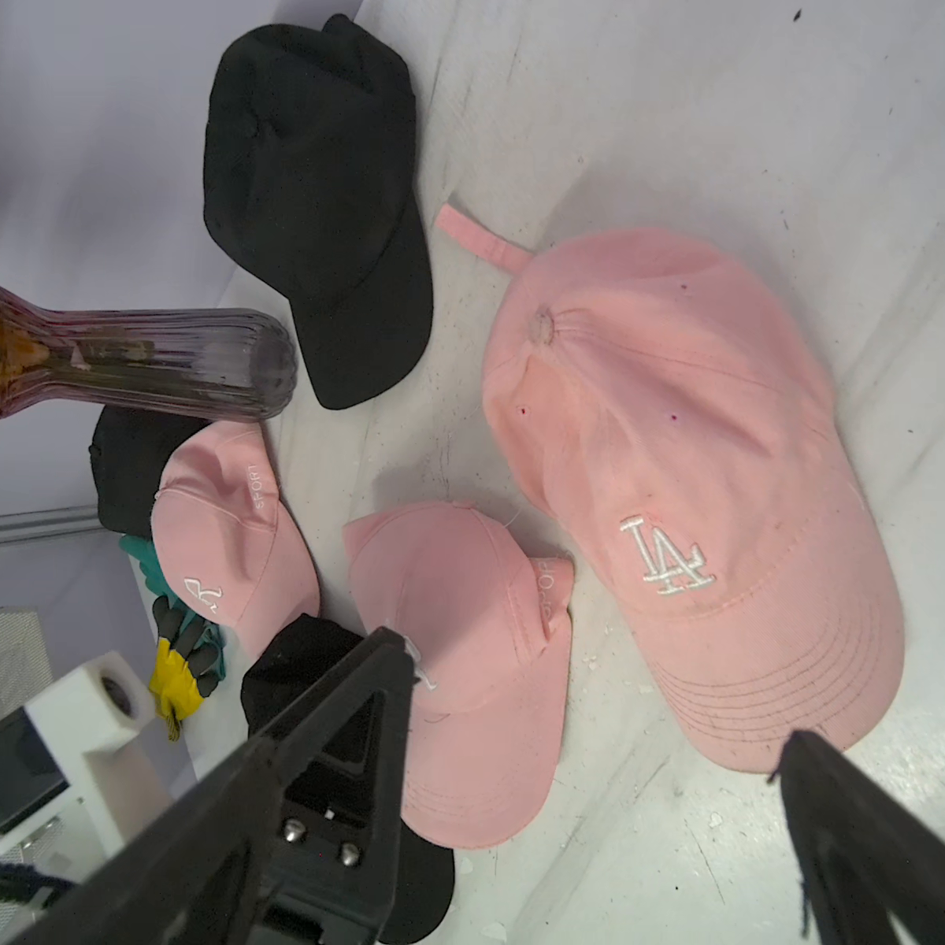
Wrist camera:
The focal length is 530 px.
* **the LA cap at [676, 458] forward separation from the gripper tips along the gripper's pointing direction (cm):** 13.8
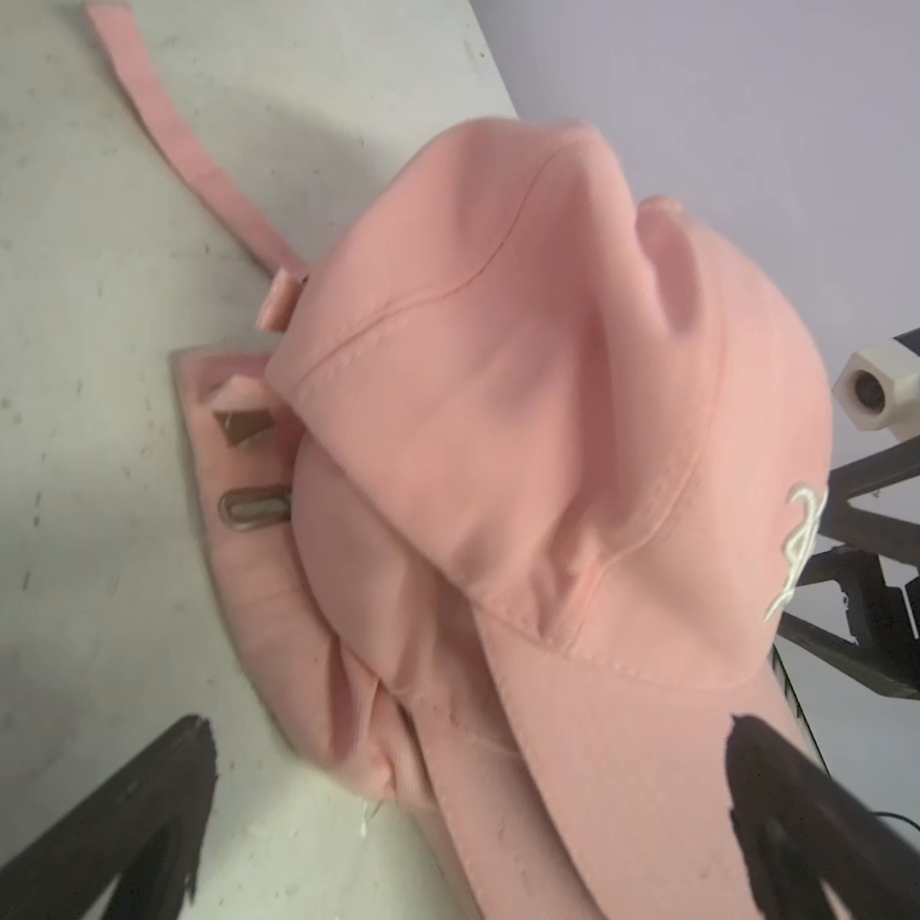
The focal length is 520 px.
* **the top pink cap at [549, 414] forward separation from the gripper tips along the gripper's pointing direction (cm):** 4.8
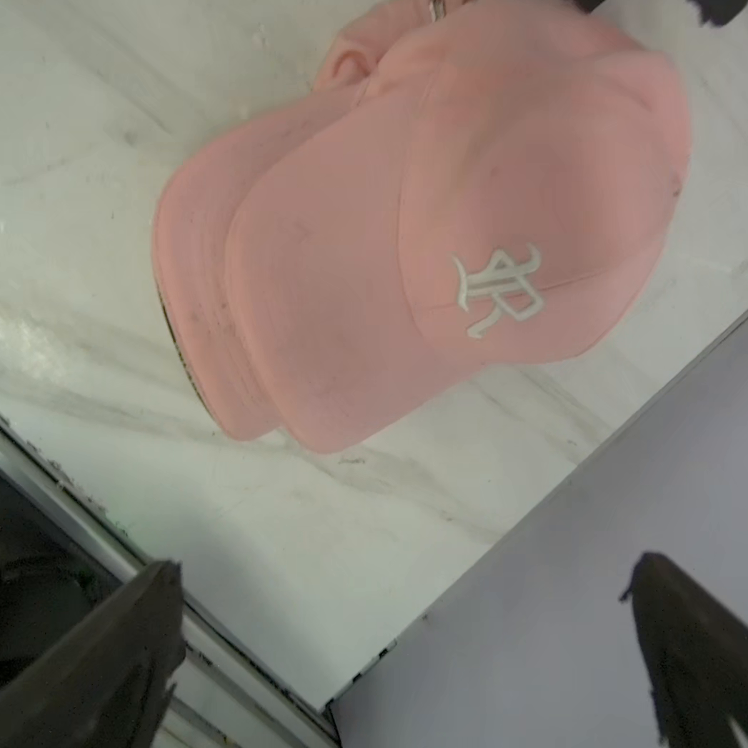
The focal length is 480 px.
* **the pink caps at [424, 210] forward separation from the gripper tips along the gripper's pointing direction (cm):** 14.9
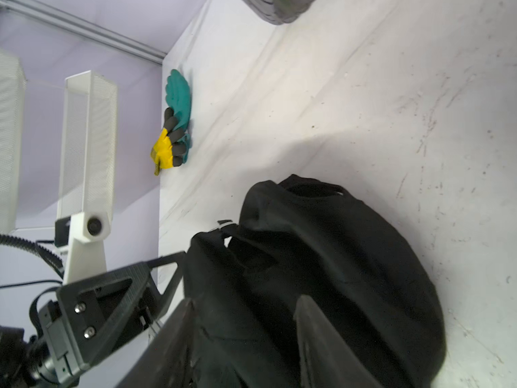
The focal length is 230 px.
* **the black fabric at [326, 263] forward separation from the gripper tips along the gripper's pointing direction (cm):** 6.5
